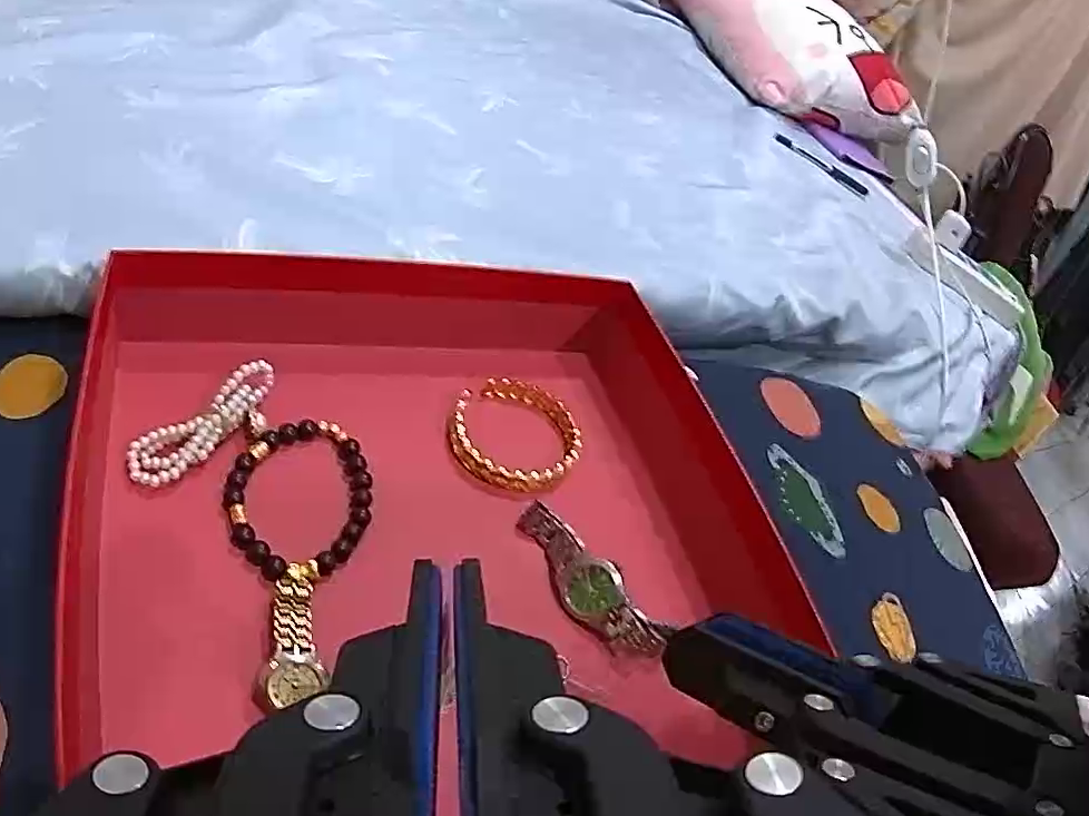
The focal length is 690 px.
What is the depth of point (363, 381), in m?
0.297
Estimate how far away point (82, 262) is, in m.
0.253
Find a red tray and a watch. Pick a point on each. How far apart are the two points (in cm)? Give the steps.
Red tray: pixel (375, 347), depth: about 31.1 cm
Watch: pixel (591, 589), depth: about 24.4 cm
Difference across the image: about 12.8 cm
Depth difference = 31.1 - 24.4 = 6.7 cm
Total distance = sqrt(difference across the image^2 + depth difference^2) = sqrt(12.8^2 + 6.7^2) = 14.4 cm
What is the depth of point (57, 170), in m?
0.283
